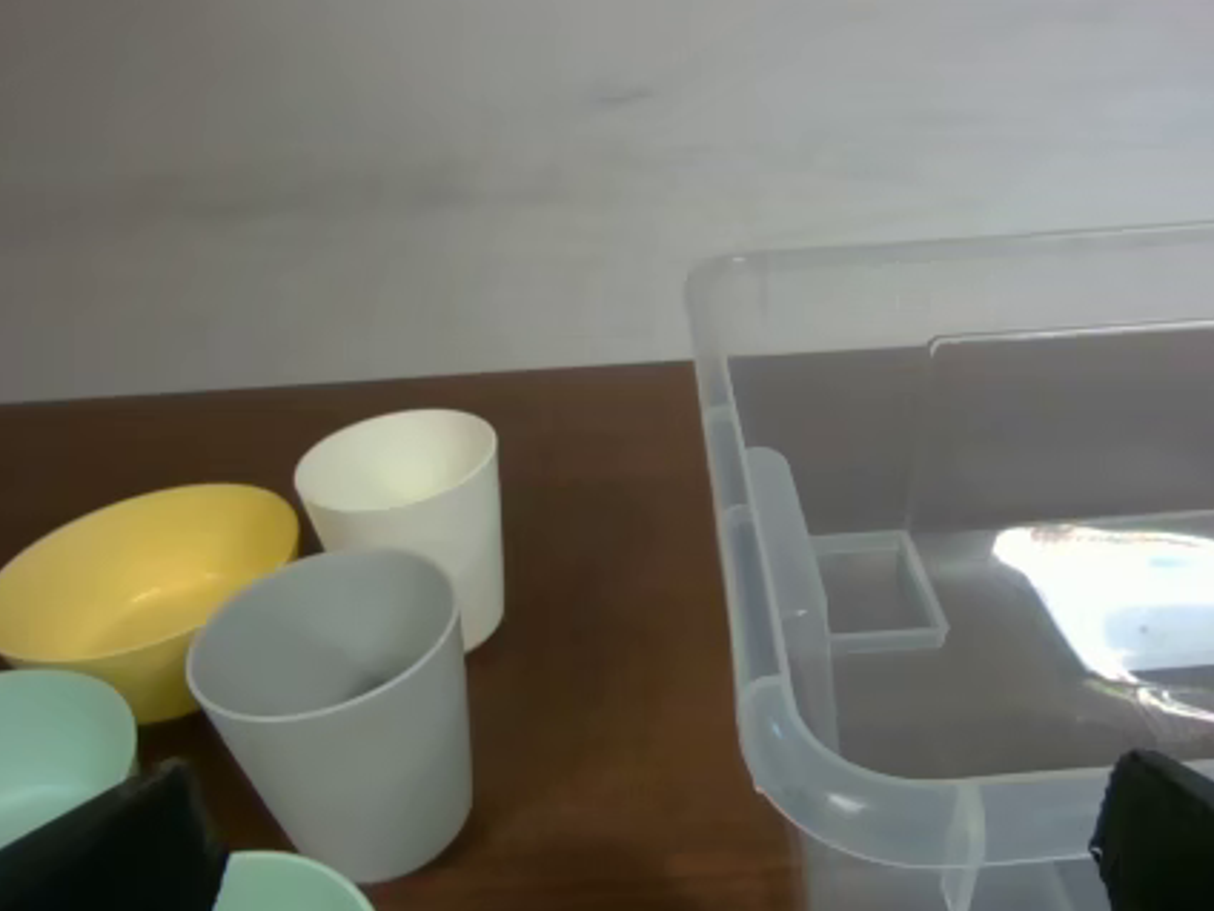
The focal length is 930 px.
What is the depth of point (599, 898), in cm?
28.0
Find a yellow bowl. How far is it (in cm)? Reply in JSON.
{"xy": [101, 600], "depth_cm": 40.0}
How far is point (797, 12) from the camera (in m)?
0.526
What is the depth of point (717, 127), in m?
0.557
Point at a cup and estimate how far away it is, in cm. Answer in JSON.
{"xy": [399, 476], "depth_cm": 37.8}
